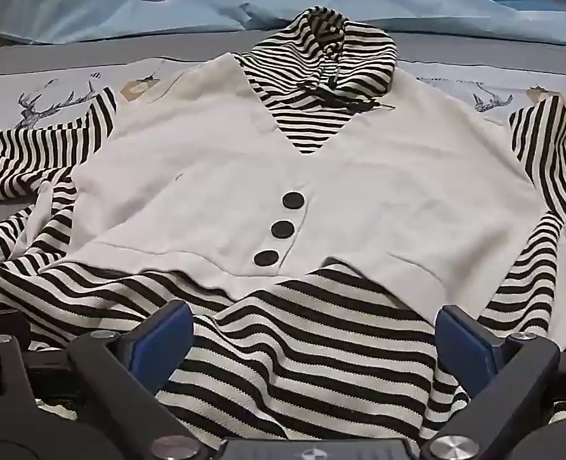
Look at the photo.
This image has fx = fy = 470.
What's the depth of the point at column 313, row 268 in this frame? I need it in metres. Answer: 0.384 metres
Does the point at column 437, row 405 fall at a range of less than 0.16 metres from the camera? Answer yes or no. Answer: No
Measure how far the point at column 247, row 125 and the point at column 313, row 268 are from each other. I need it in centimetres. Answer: 25.1 centimetres
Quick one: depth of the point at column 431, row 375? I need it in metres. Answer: 0.283 metres
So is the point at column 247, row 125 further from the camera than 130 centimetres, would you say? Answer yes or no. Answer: No
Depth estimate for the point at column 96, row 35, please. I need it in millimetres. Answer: 940 millimetres
